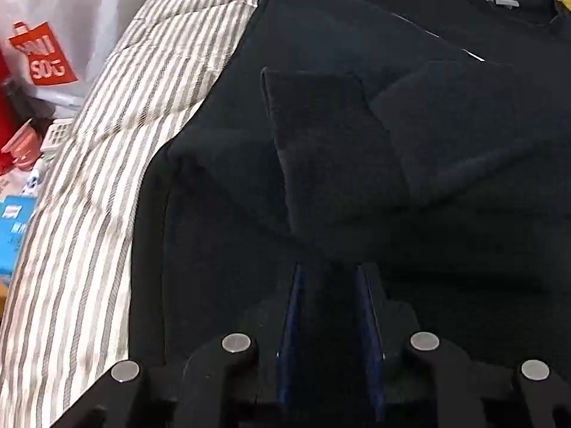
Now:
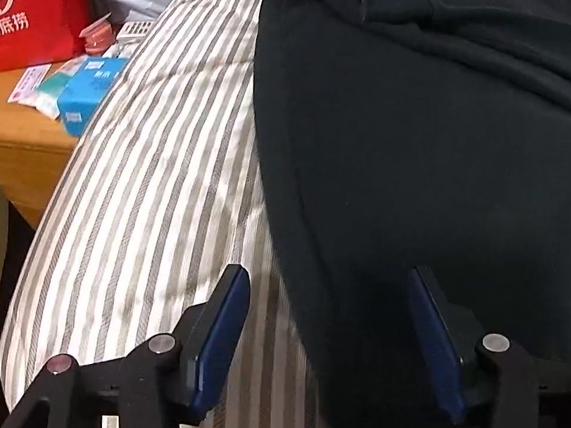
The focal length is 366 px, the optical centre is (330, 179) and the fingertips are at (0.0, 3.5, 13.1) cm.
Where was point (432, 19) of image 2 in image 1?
[408, 207]
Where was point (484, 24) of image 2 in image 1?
[490, 185]
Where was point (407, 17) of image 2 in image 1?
[365, 210]
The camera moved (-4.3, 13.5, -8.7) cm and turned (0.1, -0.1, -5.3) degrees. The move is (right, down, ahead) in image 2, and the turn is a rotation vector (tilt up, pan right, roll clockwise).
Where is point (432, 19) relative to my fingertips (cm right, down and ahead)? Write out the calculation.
Same point in image 1: (408, 207)
Lens distortion: too large to triangulate
Estimated depth ≈ 24.6 cm
Right of the camera ≈ 7.6 cm
Down from the camera ≈ -11.9 cm
From the fingertips = (right, down, depth) − fingertips = (7.6, -11.9, 24.6) − (0.0, 3.5, 13.1) = (7.6, -15.4, 11.5) cm
Between the fingers? no
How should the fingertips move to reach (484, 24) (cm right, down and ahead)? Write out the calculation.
Same point in image 1: (490, 185)
Lens distortion: too large to triangulate
Estimated depth ≈ 25.6 cm
Right of the camera ≈ 12.3 cm
Down from the camera ≈ -12.4 cm
From the fingertips = (right, down, depth) − fingertips = (12.3, -12.4, 25.6) − (0.0, 3.5, 13.1) = (12.3, -15.9, 12.5) cm
Between the fingers? no
